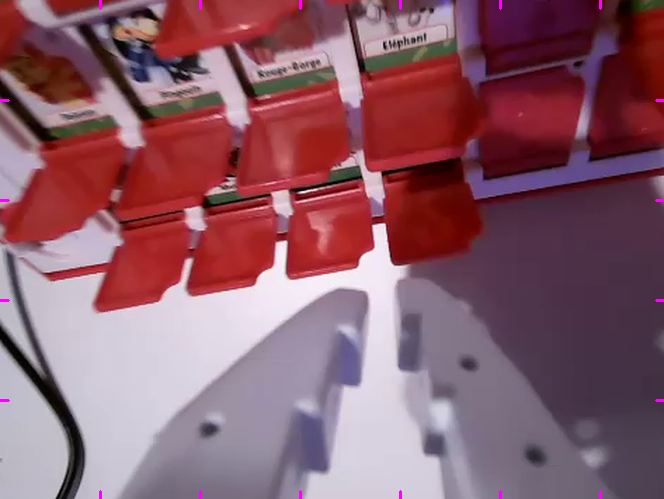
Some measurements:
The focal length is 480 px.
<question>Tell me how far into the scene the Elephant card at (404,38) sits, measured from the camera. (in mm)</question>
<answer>roughly 122 mm</answer>
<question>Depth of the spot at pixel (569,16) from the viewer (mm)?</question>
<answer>roughly 112 mm</answer>
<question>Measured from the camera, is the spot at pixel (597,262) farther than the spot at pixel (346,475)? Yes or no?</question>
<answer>no</answer>
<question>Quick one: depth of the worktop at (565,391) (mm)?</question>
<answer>roughly 175 mm</answer>
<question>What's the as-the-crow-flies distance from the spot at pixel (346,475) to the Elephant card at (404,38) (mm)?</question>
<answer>roughly 164 mm</answer>
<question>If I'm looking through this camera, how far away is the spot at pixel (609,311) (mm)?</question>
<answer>roughly 168 mm</answer>
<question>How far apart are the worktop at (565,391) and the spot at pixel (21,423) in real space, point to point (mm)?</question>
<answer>roughly 224 mm</answer>
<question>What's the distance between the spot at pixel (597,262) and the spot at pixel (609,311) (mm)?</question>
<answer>roughly 18 mm</answer>
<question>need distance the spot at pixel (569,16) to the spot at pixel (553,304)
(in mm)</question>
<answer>roughly 97 mm</answer>
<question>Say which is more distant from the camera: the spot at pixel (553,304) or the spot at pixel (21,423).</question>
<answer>the spot at pixel (21,423)</answer>
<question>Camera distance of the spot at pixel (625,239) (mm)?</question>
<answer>roughly 164 mm</answer>
